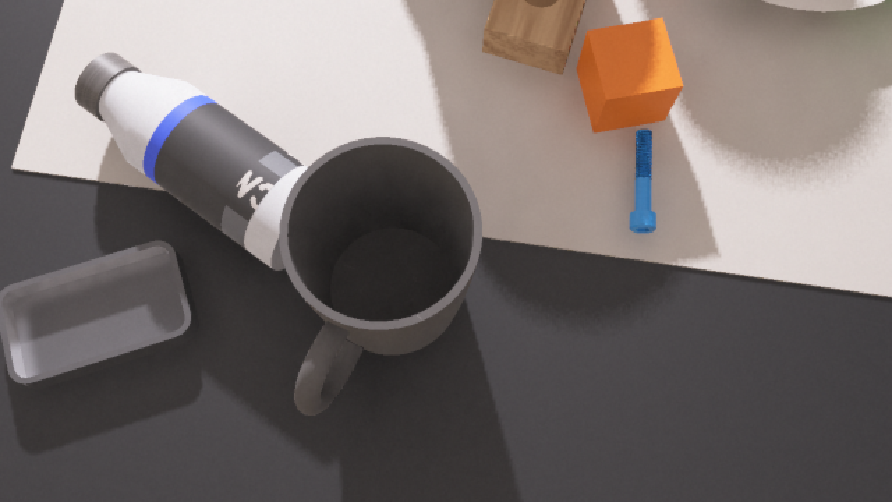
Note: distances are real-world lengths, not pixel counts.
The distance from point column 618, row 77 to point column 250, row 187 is 17.1 cm.
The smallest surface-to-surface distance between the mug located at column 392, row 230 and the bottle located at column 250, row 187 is 0.8 cm.
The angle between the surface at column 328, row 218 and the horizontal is 85°.
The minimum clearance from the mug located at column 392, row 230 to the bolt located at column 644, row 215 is 8.1 cm.
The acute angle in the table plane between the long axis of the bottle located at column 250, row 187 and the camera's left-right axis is 36°.
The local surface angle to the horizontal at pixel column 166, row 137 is 18°.
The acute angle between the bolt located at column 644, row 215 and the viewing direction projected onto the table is 4°.
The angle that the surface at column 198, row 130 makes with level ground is 9°.
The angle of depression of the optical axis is 73°.
